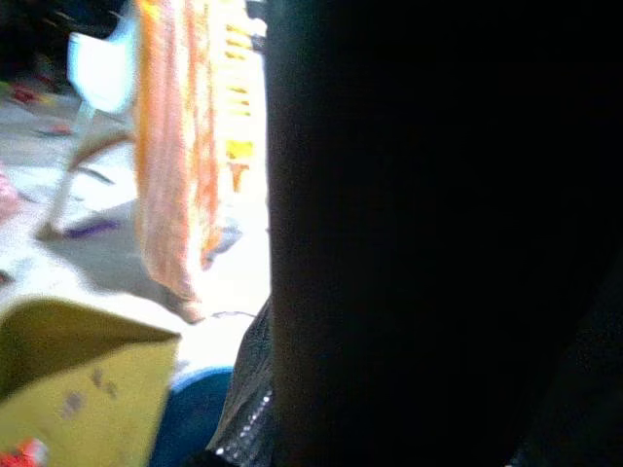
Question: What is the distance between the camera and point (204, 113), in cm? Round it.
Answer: That's 93 cm.

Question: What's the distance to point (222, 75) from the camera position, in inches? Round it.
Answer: Depth: 37 in.

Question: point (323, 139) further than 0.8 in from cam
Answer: Yes

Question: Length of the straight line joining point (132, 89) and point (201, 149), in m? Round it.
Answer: roughly 0.19 m

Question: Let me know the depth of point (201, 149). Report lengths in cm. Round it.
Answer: Maybe 95 cm.

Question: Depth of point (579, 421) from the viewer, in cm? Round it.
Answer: 8 cm or so.

